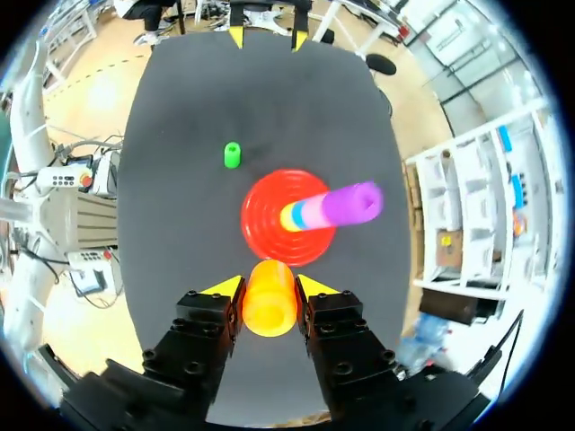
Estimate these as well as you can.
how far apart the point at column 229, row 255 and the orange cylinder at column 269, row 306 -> Around 23.9 cm
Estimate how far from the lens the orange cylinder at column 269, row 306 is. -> Around 8.6 cm
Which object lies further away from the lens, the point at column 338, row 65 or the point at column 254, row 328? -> The point at column 338, row 65
